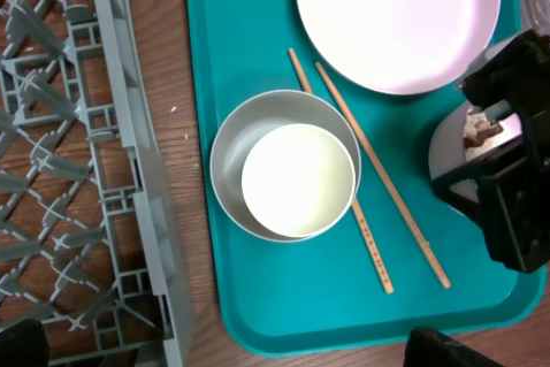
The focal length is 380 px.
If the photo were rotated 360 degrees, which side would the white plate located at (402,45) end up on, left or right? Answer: right
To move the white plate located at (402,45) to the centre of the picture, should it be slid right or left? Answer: left
